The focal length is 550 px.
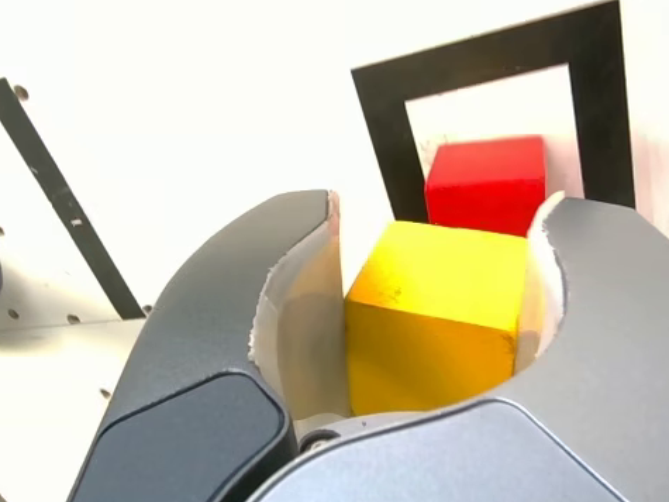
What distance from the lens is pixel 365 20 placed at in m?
0.208

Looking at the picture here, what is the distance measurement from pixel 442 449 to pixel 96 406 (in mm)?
401

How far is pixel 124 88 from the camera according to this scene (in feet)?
0.832

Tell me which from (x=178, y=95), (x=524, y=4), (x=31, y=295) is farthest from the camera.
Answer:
(x=31, y=295)

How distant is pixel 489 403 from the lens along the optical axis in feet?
0.204

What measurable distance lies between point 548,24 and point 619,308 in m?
0.151

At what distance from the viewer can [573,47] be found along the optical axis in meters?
0.192

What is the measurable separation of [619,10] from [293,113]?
5.02 inches

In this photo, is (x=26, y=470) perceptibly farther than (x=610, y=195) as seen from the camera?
Yes

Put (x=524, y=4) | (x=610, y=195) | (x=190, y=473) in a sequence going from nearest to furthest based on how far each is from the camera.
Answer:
(x=190, y=473) < (x=524, y=4) < (x=610, y=195)

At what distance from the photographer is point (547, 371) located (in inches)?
2.58

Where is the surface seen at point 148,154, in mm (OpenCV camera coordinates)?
(-91, -47, 270)

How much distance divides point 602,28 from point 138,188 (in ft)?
0.721

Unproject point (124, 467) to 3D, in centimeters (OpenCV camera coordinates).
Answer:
(-2.5, 2.5, 6.5)

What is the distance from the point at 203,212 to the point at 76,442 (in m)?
0.273

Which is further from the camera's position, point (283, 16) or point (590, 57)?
point (283, 16)

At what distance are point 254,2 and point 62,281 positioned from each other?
217 millimetres

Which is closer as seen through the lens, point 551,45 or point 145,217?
point 551,45

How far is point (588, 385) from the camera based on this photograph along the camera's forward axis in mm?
63

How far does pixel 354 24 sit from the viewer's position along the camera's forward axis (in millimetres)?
209

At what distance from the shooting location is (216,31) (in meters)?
0.227

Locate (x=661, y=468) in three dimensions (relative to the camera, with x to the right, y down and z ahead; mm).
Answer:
(33, 22, 54)

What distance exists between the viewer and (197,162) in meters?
0.264
